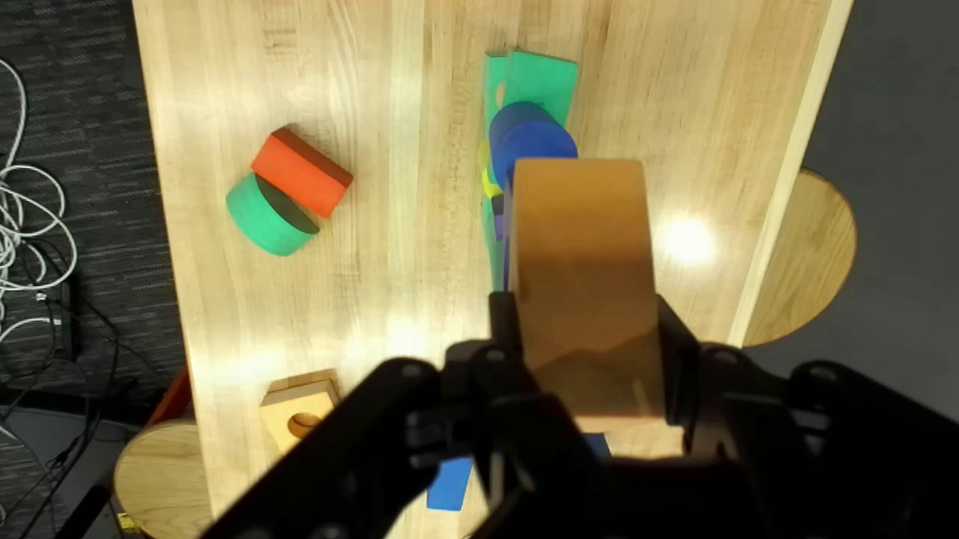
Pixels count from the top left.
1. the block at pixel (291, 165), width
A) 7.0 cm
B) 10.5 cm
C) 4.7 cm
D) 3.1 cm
C
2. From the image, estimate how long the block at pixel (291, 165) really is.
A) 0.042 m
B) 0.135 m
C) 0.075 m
C
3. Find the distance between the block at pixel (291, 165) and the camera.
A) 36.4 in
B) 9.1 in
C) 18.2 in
C
